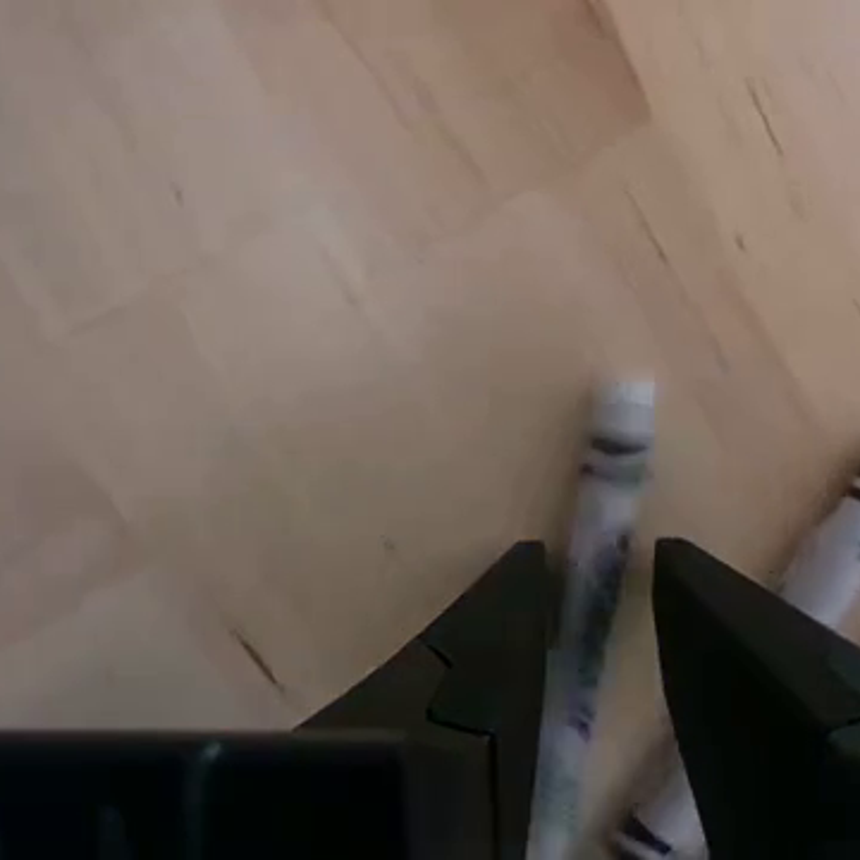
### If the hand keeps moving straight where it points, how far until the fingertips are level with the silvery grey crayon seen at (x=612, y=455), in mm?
roughly 7 millimeters

